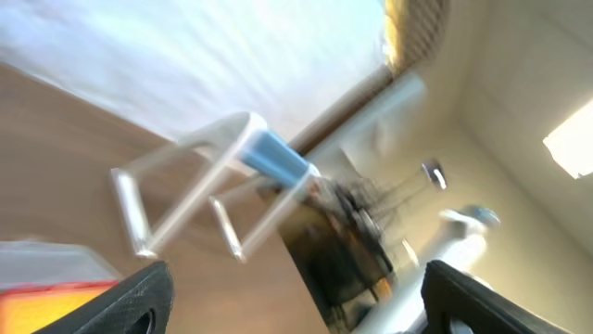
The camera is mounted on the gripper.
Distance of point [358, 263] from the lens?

roughly 2.15 m

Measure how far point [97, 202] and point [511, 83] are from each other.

roughly 3.18 m

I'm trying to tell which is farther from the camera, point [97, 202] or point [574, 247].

point [574, 247]

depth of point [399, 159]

roughly 3.26 m

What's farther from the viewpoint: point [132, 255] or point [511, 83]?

point [511, 83]

